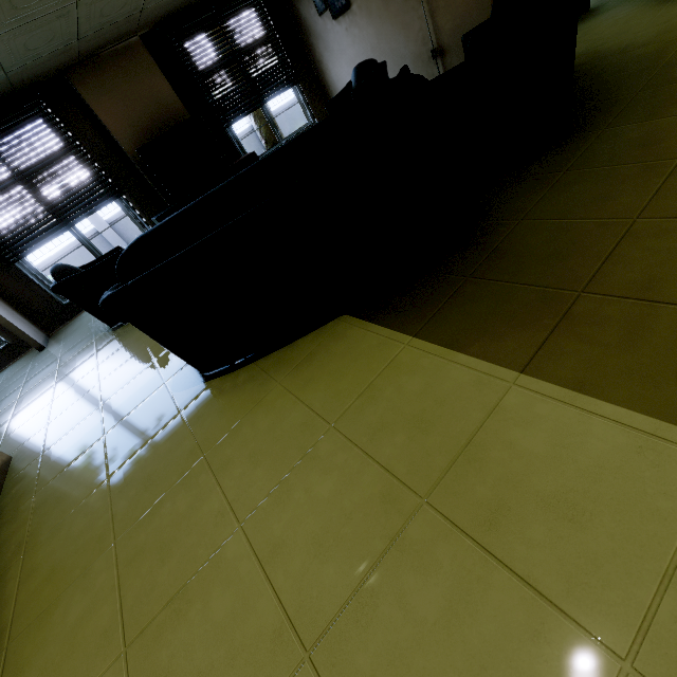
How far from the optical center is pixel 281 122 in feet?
43.6

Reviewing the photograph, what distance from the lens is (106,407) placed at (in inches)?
102

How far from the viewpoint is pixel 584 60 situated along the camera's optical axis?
10.6ft

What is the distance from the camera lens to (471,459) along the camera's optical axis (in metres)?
1.05

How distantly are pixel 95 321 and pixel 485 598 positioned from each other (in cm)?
579

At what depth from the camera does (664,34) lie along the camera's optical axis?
2791 millimetres

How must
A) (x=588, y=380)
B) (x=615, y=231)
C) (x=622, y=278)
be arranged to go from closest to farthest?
(x=588, y=380) → (x=622, y=278) → (x=615, y=231)

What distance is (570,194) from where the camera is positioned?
71.2 inches

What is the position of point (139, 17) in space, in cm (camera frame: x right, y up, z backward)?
(-292, 471, -496)

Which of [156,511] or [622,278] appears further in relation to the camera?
[156,511]

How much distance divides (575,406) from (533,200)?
140 cm

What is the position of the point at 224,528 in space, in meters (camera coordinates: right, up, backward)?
(-0.44, -0.73, -1.30)

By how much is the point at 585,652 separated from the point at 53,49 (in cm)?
707

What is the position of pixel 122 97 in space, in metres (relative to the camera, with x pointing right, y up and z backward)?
(-3.53, 3.93, -5.53)

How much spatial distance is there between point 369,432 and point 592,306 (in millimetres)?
950

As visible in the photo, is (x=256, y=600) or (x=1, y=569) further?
(x=1, y=569)

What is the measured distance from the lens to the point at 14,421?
3.39m

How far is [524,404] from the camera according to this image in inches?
43.4

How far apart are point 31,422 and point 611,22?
23.8 ft

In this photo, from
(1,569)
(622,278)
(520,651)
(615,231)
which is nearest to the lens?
(520,651)

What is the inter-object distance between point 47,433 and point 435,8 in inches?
282

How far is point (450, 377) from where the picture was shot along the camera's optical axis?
1.32 meters

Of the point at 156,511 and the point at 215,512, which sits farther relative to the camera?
the point at 156,511
